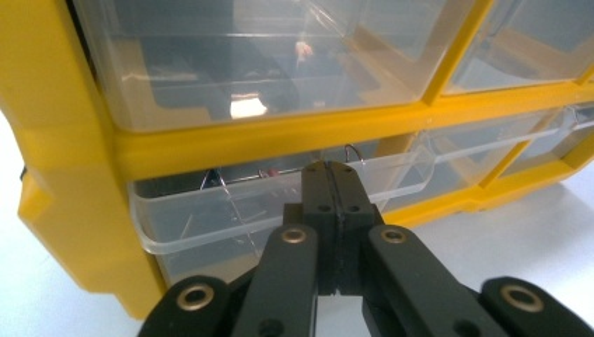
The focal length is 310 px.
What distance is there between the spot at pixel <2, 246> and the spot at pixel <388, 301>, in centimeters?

22 cm

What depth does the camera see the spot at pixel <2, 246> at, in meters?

0.17 m

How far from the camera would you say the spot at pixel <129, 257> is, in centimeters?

11 cm

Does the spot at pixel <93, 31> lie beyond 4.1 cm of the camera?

Yes

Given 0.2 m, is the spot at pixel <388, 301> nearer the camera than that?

Yes

